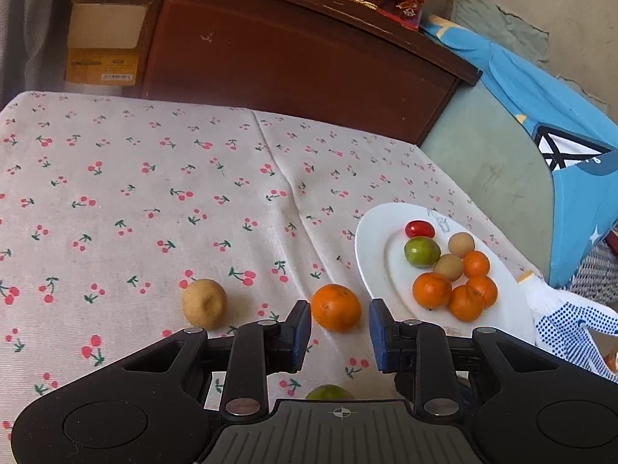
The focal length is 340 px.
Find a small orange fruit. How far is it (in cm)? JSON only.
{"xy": [336, 308], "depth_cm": 19.9}
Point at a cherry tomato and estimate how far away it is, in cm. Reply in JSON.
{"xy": [414, 229], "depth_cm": 31.3}
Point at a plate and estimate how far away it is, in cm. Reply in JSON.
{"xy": [389, 276], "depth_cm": 26.4}
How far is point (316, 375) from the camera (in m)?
0.18
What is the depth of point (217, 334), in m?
0.17
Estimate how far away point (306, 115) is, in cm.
43.1
